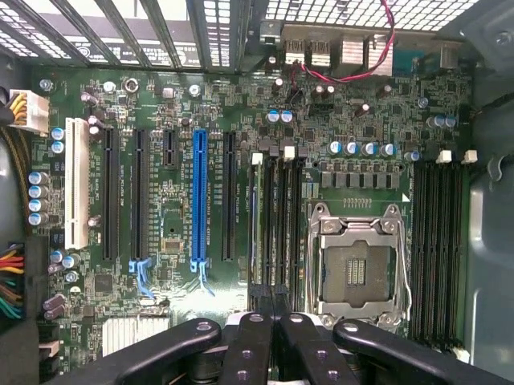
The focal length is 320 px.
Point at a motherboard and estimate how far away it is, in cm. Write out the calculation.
Location: (193, 192)
Edges: (31, 219), (413, 221)
Apparent size = √((413 - 31)² + (221 - 219)²) = 382 px
Physical size ≈ 27.1 cm
Distance = focal length × physical size / apparent size = 320 × 27.1 / 382 = 22.7 cm
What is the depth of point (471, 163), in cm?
23.0
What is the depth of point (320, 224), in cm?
22.9
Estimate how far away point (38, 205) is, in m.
0.208
